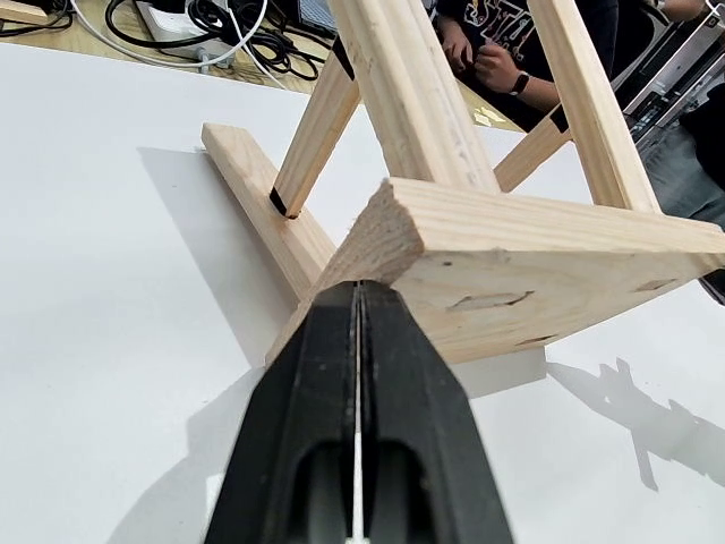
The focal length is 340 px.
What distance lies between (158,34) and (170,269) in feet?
1.13

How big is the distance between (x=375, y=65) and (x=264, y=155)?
0.565ft

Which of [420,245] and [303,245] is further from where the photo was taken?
[303,245]

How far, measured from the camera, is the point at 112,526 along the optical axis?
0.422 ft

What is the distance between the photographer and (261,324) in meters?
0.21

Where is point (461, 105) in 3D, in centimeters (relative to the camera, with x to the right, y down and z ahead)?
(3.8, -6.6, 12.9)

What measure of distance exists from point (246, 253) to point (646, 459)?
0.34m

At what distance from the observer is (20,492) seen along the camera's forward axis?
0.405 ft

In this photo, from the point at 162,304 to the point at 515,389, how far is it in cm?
24.7

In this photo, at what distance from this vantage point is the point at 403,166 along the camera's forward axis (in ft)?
0.39

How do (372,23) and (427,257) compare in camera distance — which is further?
(372,23)

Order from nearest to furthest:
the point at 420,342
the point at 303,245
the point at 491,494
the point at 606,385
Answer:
the point at 491,494, the point at 420,342, the point at 303,245, the point at 606,385

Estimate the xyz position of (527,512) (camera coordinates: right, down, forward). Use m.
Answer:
(0.096, 0.133, 0.197)

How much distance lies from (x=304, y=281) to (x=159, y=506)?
0.415ft

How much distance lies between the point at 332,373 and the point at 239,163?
23.6 cm

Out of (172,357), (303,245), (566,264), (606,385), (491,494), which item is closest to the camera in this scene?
(491,494)

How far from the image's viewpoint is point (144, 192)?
24.3cm

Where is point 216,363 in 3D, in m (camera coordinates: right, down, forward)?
(-0.078, 0.044, 0.185)

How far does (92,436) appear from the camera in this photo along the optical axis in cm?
14.4

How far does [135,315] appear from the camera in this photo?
18.4 cm

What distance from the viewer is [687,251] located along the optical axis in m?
0.16

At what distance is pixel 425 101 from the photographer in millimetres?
122

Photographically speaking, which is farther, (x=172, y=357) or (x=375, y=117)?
(x=172, y=357)
